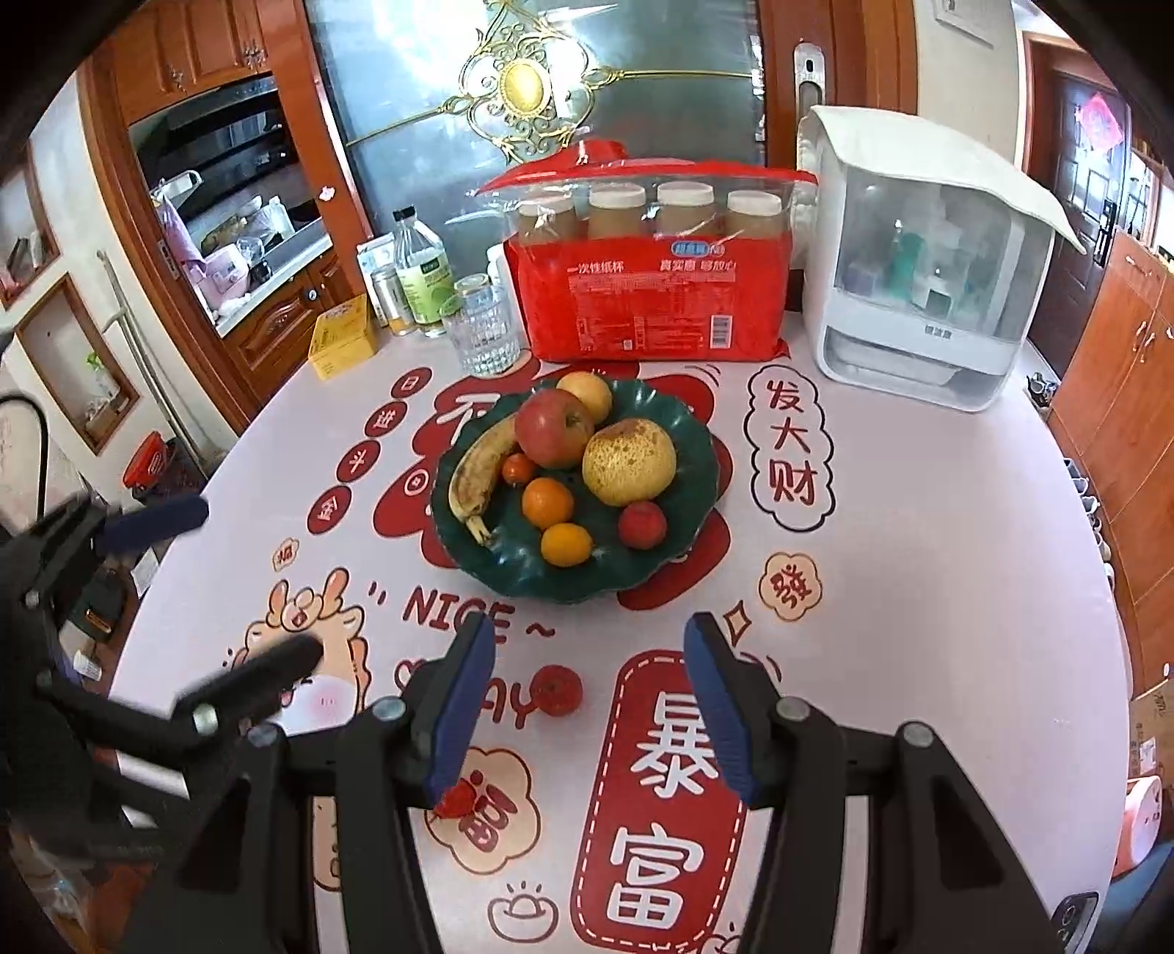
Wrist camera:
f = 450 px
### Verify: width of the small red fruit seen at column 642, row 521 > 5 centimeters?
No

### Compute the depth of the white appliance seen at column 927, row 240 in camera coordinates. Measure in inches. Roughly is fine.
11

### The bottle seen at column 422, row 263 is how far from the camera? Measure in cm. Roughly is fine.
49

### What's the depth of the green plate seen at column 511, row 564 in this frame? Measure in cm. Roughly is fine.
32

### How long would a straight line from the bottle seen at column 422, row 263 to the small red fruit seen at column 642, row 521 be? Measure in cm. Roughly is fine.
45

